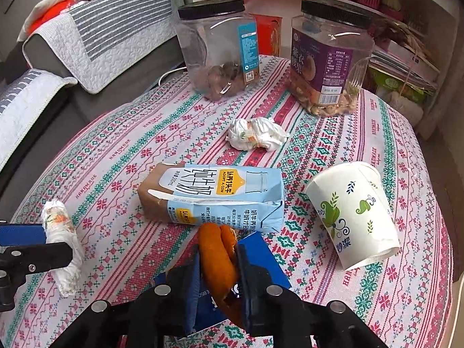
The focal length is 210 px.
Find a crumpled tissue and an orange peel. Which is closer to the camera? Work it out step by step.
Crumpled tissue: pixel (257, 134), depth ≈ 21.4 cm
Orange peel: pixel (216, 259), depth ≈ 10.5 cm
Depths: 10.5 < 21.4
Closer: orange peel
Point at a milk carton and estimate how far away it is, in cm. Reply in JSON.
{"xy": [216, 195], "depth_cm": 16.9}
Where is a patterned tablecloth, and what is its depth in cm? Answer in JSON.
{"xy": [363, 294], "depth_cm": 13.9}
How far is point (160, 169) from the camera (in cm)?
18.9
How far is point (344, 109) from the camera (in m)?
0.252
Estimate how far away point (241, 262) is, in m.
0.100
